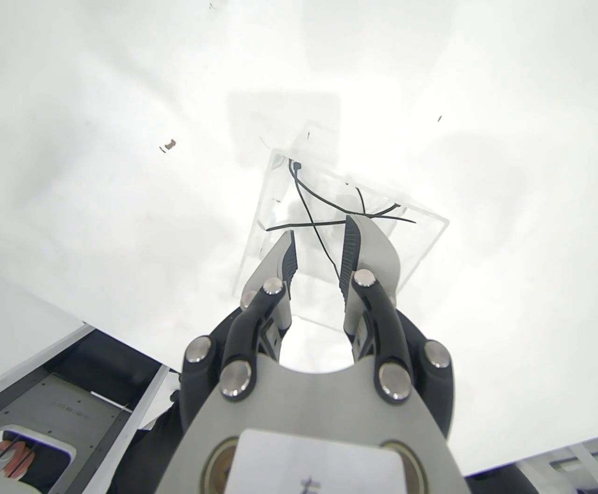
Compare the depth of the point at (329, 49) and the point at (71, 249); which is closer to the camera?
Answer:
The point at (329, 49), by the look of it.
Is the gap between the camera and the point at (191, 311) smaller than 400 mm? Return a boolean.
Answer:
True
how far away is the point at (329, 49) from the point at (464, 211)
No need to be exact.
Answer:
Best guess: 130 mm.
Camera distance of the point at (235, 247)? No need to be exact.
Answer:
Approximately 166 mm.
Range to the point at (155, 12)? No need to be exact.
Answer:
The point at (155, 12) sits about 109 mm away.
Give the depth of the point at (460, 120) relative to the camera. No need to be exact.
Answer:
Maybe 121 mm.
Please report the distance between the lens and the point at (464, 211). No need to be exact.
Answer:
About 143 mm from the camera.
